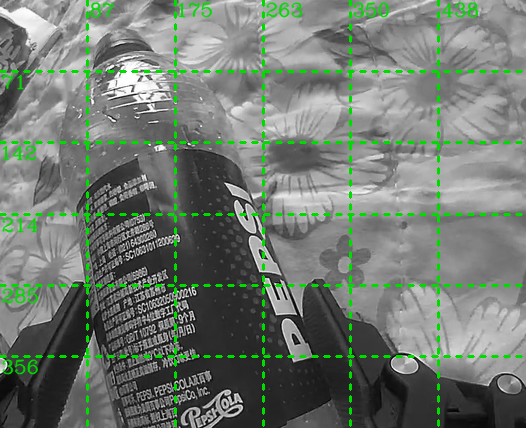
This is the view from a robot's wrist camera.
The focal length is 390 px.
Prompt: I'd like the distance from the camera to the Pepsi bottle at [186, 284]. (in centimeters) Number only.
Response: 9.2

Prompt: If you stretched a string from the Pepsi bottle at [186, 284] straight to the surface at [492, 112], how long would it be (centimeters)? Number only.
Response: 11.8

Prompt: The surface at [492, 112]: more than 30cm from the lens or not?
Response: no

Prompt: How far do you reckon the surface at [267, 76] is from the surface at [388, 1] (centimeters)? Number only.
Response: 6.6

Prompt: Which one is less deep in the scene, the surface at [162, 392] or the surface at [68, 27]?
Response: surface at [162, 392]

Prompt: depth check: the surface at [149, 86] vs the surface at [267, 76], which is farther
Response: surface at [267, 76]

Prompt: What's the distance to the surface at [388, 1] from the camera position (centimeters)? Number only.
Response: 14.4

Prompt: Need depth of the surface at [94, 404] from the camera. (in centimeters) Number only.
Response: 14.3

